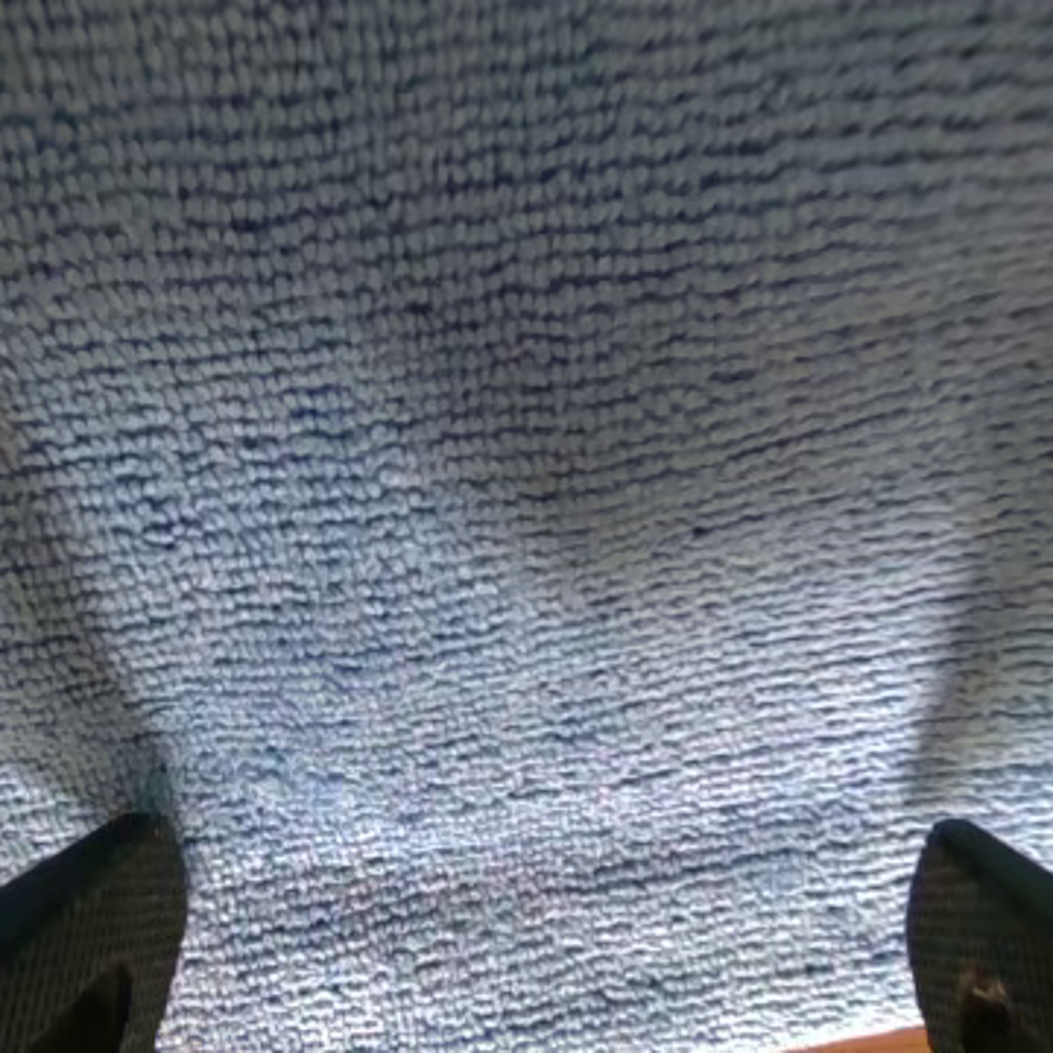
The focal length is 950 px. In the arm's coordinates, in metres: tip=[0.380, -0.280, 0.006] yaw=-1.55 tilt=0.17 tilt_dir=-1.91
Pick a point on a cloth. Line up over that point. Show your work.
Cloth: at (560, 454)
Spot straight below the gripper: (516, 802)
Error right in the picture ≈ 0.004 m
Error up in the picture ≈ 0.042 m
Picture right, in the arm's axes = (cos(yaw), sin(yaw)) = (cos(-1.55), sin(-1.55)) = (0.021, -1.000)
Picture up, in the arm's axes = (-sin(yaw), cos(yaw)) = (1.000, 0.021)
Move = error right · picture right + error up · picture up = 0.004 · (0.021, -1.000) + 0.042 · (1.000, 0.021) = (0.042, -0.003) m
Goal = tip + move = (0.380, -0.280) + (0.042, -0.003) = (0.422, -0.283) m
Length of the move = √(0.042² + (-0.003)²) = 0.042 m
Lined up before moving (within 0.02 m)? 0.042 ≥ 0.02, so no
